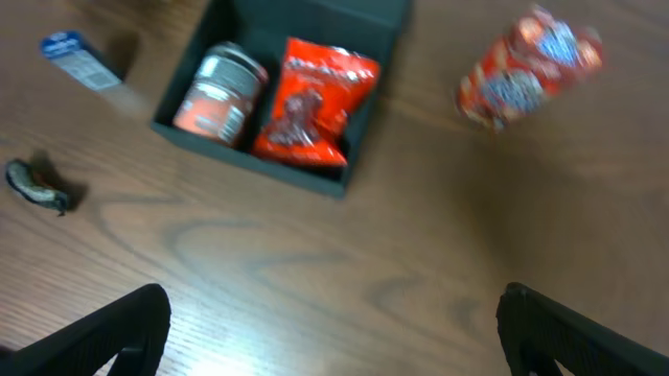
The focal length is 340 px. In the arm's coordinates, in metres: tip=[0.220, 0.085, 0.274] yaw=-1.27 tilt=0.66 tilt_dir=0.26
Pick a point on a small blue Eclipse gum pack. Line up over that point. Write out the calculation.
Small blue Eclipse gum pack: at (68, 50)
Spot straight below the gripper: (323, 278)
Gap right in the picture ≈ -0.253 m
Gap up in the picture ≈ 0.218 m
Picture right, in the arm's axes = (cos(yaw), sin(yaw)) = (cos(-1.27), sin(-1.27)) = (0.296, -0.955)
Picture up, in the arm's axes = (-sin(yaw), cos(yaw)) = (0.955, 0.296)
Move = gap right × picture right + gap up × picture up = -0.253 × (0.296, -0.955) + 0.218 × (0.955, 0.296) = (0.133, 0.306) m
Goal = tip + move = (0.220, 0.085) + (0.133, 0.306) = (0.353, 0.391) m
Distance to move = √(0.133² + 0.306²) = 0.334 m
Already lined up (within 0.02 m)? 0.334 ≥ 0.02, so no
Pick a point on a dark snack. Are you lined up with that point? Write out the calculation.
Dark snack: at (24, 181)
Spot straight below the gripper: (323, 278)
Gap right in the picture ≈ -0.314 m
Gap up in the picture ≈ 0.097 m
Picture right, in the arm's axes = (cos(yaw), sin(yaw)) = (cos(-1.27), sin(-1.27)) = (0.296, -0.955)
Picture up, in the arm's axes = (-sin(yaw), cos(yaw)) = (0.955, 0.296)
Move = gap right × picture right + gap up × picture up = -0.314 × (0.296, -0.955) + 0.097 × (0.955, 0.296) = (0.000, 0.329) m
Goal = tip + move = (0.220, 0.085) + (0.000, 0.329) = (0.220, 0.414) m
Distance to move = √(0.000² + 0.329²) = 0.329 m
Lined up (within 0.02 m)? 0.329 ≥ 0.02, so no
